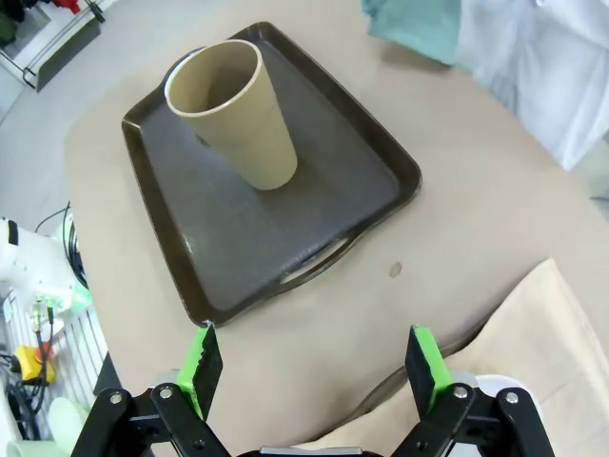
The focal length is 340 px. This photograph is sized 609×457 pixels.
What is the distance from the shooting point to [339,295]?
0.344 m

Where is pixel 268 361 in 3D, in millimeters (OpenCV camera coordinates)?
(-38, 128, 340)

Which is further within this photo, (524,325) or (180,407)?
(524,325)

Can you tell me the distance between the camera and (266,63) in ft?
1.530

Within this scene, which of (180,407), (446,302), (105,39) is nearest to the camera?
(180,407)

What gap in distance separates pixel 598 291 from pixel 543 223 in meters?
0.101

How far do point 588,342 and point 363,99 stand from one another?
15.37 inches

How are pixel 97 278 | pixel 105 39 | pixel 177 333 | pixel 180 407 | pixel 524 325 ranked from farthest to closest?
pixel 105 39, pixel 97 278, pixel 177 333, pixel 524 325, pixel 180 407

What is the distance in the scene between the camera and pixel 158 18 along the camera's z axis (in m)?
2.217

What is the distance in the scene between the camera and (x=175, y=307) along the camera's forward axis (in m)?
0.385

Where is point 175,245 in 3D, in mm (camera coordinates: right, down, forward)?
(-156, 9, 395)

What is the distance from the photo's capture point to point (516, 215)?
32.1 cm

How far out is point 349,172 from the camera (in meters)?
0.378

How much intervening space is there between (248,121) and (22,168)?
3008 millimetres

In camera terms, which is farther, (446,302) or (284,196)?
(284,196)

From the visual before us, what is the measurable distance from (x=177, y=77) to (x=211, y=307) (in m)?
0.241

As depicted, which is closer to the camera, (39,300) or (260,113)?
(260,113)

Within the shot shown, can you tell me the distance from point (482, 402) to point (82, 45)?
3.861m

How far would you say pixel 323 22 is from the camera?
0.476 m

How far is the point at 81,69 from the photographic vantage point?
232.2 centimetres

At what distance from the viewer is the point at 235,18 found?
0.537 meters

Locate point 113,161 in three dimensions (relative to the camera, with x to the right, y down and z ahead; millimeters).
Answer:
(-313, -125, 493)

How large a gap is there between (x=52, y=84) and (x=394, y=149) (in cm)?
356.6
